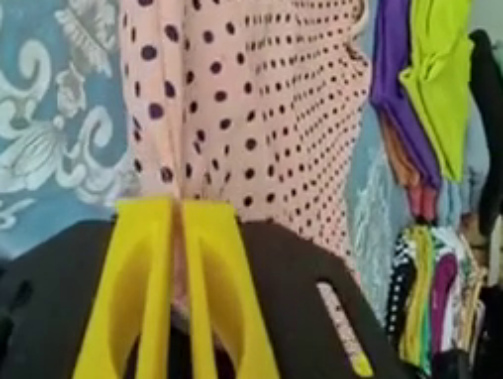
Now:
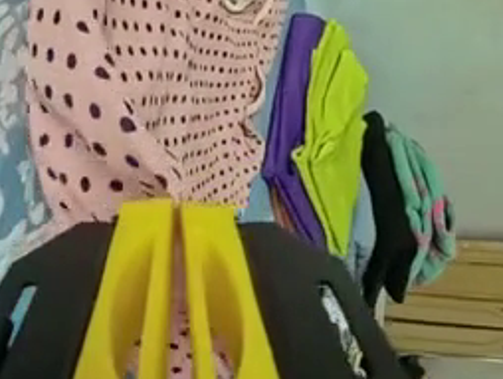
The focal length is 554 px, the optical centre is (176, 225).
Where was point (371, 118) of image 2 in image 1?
[477, 36]
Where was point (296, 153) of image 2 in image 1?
[403, 75]
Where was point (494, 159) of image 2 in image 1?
out of view
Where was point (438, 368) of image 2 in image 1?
out of view
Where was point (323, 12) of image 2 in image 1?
out of view
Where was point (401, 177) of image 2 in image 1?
out of view
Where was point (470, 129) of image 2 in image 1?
out of view
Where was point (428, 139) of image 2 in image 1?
out of view
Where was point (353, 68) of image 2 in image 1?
out of view
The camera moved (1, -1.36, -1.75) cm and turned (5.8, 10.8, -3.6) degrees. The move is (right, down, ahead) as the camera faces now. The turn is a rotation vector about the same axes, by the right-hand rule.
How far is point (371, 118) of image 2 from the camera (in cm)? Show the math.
In image 1: (477, 36)
Lens distortion: too large to triangulate
Estimated depth ≈ 136.0 cm
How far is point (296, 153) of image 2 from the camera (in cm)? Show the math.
In image 1: (403, 75)
Lens distortion: too large to triangulate
Estimated depth ≈ 94.2 cm
